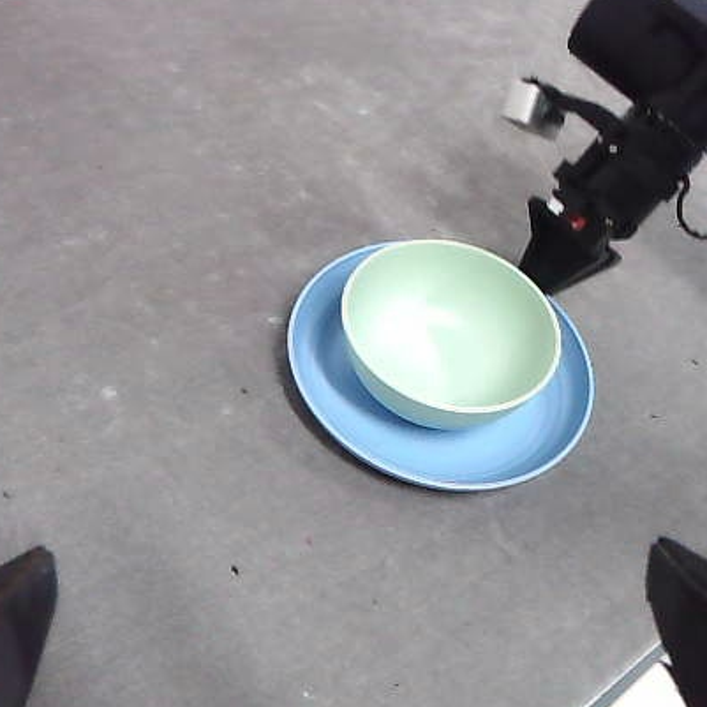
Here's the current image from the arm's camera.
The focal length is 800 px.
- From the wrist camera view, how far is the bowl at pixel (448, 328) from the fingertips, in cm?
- Close to 43 centimetres.
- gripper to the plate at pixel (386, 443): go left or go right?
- My answer: right.
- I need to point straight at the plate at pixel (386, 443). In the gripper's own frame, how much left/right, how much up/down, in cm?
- The gripper should go 2 centimetres right and 14 centimetres down.
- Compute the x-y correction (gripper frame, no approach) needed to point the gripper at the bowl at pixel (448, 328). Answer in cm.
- The alignment correction needed for the bowl at pixel (448, 328) in gripper coordinates is 6 centimetres right and 9 centimetres down.
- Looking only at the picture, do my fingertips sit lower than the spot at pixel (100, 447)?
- Yes.
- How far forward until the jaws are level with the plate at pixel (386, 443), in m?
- Approx. 0.33 metres.
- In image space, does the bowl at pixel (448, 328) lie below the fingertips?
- No.
